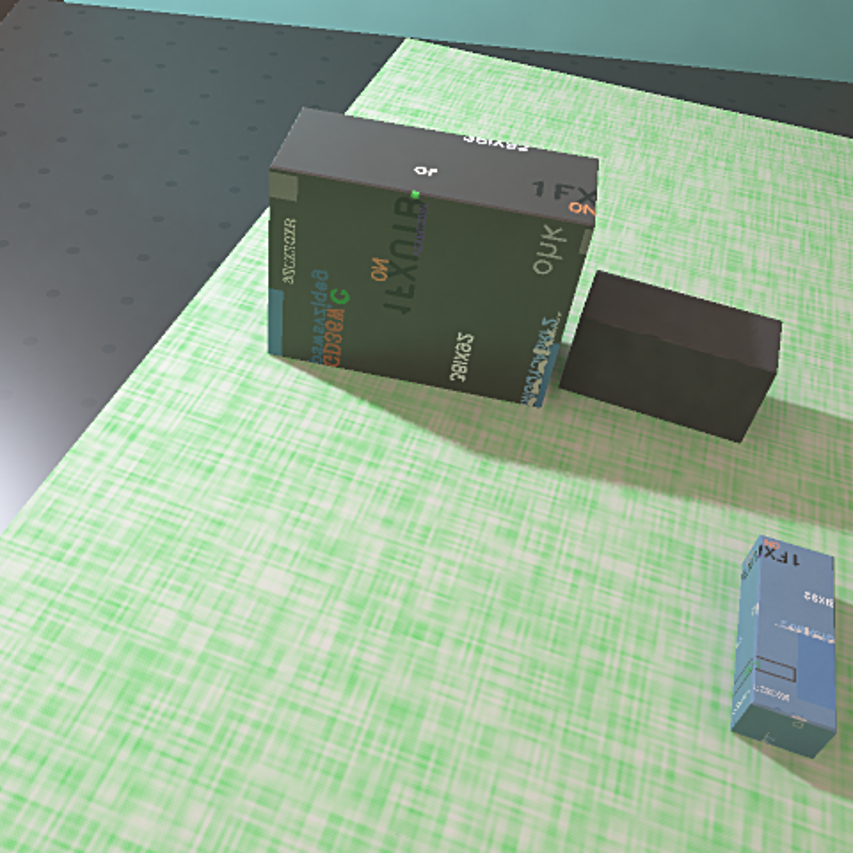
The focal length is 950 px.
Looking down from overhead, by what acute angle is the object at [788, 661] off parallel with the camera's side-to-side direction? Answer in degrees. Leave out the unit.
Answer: 74
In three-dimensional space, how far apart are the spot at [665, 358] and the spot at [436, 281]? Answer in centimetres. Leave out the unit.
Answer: 11
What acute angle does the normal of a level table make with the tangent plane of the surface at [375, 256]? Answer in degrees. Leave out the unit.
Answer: 0
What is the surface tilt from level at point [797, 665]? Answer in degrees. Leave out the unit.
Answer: 0
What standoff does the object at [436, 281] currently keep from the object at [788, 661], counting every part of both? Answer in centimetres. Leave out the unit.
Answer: 11
